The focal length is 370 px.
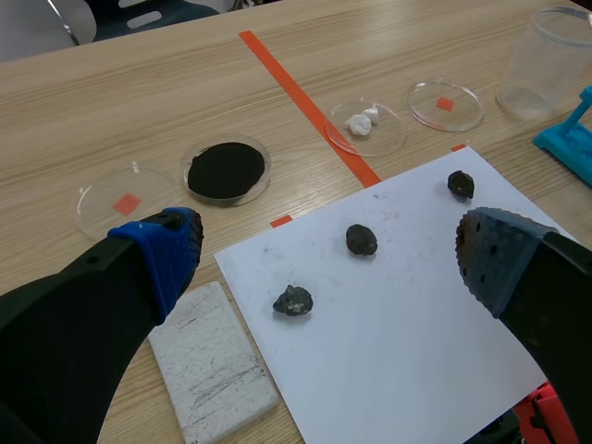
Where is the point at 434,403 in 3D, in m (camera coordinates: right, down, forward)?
(0.093, 0.121, 0.248)

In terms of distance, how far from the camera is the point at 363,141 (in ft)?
1.297

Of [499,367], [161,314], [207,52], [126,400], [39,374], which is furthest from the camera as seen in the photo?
[207,52]

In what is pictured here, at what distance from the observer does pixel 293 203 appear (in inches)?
13.50

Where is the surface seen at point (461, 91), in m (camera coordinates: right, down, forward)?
(0.204, -0.174, 0.456)

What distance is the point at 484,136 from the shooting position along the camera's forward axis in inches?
16.10

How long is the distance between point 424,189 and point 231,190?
0.617 feet

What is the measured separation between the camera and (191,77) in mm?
452

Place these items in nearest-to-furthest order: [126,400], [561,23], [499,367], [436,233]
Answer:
[126,400], [499,367], [436,233], [561,23]

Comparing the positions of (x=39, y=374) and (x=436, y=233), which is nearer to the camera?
(x=39, y=374)

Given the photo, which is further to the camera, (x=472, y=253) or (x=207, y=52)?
(x=207, y=52)

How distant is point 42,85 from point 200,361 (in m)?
0.403

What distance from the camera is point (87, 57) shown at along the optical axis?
1.540ft

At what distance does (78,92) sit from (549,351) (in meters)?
0.509

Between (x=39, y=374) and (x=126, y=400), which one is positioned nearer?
(x=39, y=374)

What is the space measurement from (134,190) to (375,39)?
1.300 feet

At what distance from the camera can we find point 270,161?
0.373 meters

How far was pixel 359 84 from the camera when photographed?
45.6cm

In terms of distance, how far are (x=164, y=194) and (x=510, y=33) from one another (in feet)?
1.829

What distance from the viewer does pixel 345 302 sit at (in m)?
0.288

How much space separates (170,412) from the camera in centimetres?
23.8

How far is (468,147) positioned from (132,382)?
38.7 centimetres

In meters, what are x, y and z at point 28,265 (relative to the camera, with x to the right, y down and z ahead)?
(-0.223, 0.031, 0.296)
